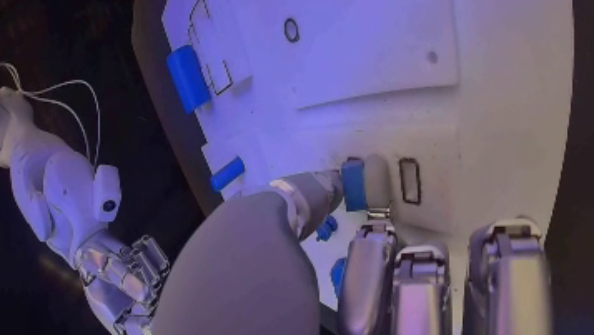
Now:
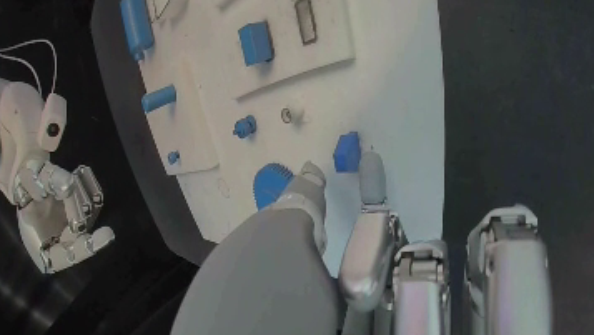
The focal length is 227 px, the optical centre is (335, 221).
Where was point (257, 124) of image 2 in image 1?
[340, 226]
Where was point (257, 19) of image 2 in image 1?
[348, 146]
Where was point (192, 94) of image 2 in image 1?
[263, 171]
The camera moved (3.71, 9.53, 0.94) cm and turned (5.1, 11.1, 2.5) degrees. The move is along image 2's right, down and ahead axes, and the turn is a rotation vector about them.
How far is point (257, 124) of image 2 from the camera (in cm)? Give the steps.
Match in image 1: (340, 226)
Lens distortion: too large to triangulate
Depth ≈ 19.6 cm
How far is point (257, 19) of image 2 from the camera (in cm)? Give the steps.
Match in image 1: (348, 146)
Lens distortion: too large to triangulate
Depth ≈ 13.9 cm
